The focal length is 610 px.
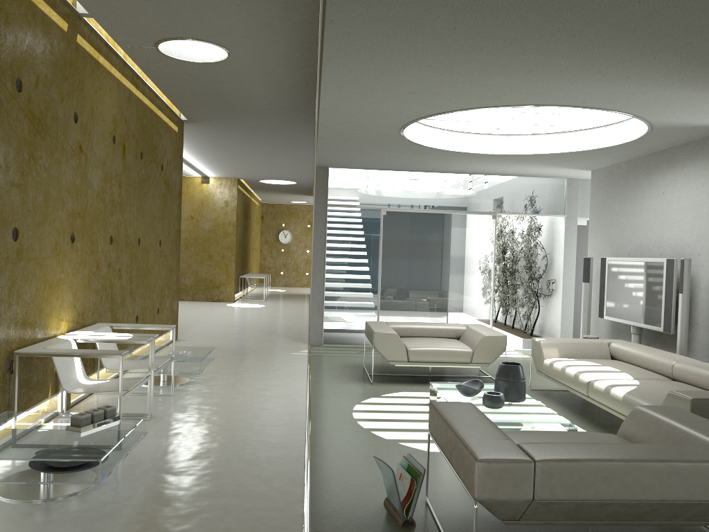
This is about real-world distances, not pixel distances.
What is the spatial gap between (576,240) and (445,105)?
204 inches

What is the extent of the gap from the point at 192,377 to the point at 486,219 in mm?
5068

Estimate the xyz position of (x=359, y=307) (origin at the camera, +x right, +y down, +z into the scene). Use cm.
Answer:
(8, 64, 937)

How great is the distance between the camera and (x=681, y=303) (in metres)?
5.93

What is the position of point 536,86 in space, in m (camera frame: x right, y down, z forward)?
(1.36, -1.34, 4.59)

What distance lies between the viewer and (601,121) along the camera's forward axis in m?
6.86

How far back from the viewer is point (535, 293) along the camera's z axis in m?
10.2

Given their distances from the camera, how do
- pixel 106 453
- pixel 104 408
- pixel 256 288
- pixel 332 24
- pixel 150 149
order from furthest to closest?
pixel 256 288
pixel 150 149
pixel 104 408
pixel 332 24
pixel 106 453

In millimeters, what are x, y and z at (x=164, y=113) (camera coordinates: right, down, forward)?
(-2513, -2018, 8118)

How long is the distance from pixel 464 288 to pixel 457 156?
237 centimetres

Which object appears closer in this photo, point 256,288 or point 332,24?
point 332,24

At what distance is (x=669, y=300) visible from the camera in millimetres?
6326

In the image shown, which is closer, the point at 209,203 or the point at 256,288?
the point at 209,203

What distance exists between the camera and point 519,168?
28.8 ft

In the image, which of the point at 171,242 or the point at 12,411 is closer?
the point at 12,411

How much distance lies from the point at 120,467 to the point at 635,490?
2.97m

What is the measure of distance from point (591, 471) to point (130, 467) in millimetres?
2773

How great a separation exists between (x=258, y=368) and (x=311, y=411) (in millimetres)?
2001

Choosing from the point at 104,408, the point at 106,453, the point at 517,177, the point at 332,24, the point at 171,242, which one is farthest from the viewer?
the point at 517,177

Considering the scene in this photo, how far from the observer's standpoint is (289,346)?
906cm

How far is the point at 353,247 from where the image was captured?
934 cm

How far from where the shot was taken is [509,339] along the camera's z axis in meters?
10.3

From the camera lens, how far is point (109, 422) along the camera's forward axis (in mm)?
3792
